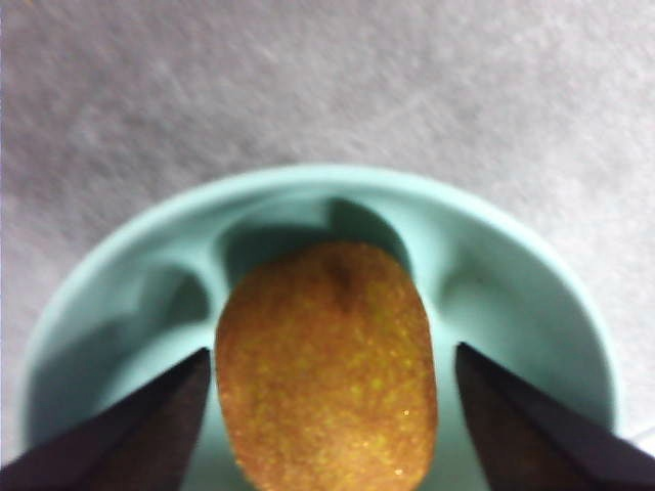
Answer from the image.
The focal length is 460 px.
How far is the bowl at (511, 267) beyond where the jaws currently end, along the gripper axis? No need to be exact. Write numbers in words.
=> eleven millimetres
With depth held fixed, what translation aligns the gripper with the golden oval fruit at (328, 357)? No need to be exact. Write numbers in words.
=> three millimetres left and sixteen millimetres up
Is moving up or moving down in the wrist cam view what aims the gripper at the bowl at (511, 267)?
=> up
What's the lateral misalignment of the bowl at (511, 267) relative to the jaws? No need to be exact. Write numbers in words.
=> forty-six millimetres right
